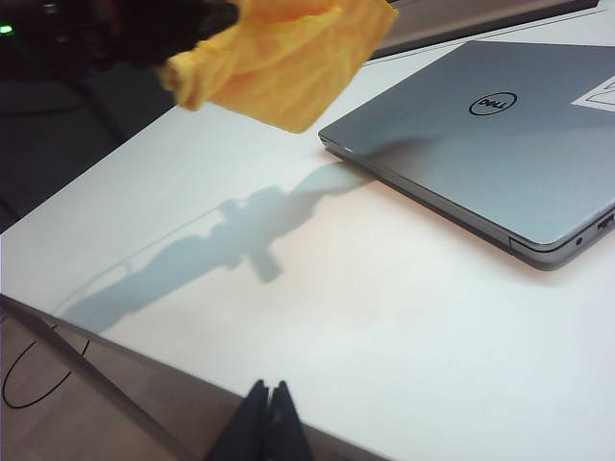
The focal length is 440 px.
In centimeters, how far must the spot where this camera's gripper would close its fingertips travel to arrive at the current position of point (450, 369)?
16.1

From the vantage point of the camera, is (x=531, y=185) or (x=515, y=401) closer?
(x=515, y=401)

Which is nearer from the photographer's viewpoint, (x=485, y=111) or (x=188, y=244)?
(x=485, y=111)

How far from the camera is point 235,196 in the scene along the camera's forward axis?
517 mm

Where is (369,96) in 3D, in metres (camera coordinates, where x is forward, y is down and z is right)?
(0.591, -0.179, 0.076)

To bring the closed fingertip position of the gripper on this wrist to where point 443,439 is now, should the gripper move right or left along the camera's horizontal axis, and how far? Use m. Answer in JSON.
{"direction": "right", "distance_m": 0.070}

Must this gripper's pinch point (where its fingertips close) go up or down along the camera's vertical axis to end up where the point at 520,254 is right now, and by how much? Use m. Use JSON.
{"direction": "up", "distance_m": 0.022}

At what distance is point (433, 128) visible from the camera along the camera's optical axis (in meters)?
0.400

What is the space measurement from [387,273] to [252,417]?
0.759ft

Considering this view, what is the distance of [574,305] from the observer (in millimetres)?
229

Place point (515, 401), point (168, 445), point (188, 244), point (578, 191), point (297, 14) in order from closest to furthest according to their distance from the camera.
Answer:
1. point (515, 401)
2. point (578, 191)
3. point (297, 14)
4. point (188, 244)
5. point (168, 445)

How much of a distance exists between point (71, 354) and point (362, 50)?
796mm

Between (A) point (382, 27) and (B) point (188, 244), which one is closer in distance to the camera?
(A) point (382, 27)

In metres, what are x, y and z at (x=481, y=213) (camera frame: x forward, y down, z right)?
(0.282, -0.010, 0.109)

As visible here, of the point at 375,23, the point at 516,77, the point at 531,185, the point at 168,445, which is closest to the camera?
the point at 531,185

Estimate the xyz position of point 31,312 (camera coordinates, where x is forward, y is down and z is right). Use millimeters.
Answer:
(537, 102, -345)

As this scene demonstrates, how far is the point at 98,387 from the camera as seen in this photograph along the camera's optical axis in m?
0.905

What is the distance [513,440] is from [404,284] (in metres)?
0.117

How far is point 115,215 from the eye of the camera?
2.103 feet

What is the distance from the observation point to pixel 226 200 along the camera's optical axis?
1.699 feet

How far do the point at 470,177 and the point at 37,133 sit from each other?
91.36 inches

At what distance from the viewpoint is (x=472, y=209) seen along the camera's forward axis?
29.0cm

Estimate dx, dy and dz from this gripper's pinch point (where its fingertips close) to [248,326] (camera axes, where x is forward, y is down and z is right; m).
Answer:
(0.229, 0.035, -0.039)

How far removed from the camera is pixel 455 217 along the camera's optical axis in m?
0.312

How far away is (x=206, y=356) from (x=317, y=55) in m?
0.240

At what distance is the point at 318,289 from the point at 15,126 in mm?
2257

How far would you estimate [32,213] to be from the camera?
2.781 ft
